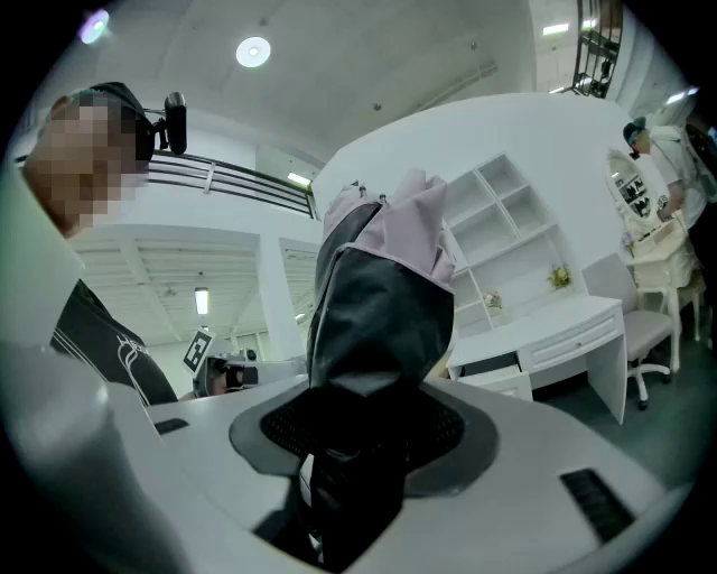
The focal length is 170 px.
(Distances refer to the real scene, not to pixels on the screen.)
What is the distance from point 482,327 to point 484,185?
45.68 inches

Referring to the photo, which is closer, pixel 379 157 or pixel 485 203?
pixel 485 203

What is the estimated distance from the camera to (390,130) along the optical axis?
1.757 meters

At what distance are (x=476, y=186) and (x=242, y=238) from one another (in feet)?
7.963

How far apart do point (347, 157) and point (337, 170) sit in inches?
10.45

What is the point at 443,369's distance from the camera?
106.8 centimetres

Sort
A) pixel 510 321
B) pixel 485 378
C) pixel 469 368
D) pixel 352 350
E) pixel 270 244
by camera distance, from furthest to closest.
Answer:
pixel 270 244 > pixel 510 321 > pixel 469 368 > pixel 485 378 > pixel 352 350

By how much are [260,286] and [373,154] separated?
222.1 cm

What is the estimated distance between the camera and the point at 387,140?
1798 mm

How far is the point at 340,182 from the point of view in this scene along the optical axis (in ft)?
7.700

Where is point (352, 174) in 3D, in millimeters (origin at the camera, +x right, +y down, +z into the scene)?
(-97, -1638, 2184)

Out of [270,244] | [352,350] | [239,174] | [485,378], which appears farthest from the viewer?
[239,174]

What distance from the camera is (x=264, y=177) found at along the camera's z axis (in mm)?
2342

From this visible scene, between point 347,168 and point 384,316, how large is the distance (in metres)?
2.828

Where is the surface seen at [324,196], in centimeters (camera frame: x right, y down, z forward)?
(-57.6, -150.4, 258.2)

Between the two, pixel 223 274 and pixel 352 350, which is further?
pixel 223 274

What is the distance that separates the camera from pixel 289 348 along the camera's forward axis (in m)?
1.480

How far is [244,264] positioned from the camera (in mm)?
2409

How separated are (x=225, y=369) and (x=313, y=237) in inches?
91.68

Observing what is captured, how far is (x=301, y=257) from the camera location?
2.865 meters

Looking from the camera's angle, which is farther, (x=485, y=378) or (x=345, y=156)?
(x=345, y=156)

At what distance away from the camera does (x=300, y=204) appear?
2.650m

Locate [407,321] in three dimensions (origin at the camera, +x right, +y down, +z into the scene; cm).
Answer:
(2.1, 1.5, 7.0)
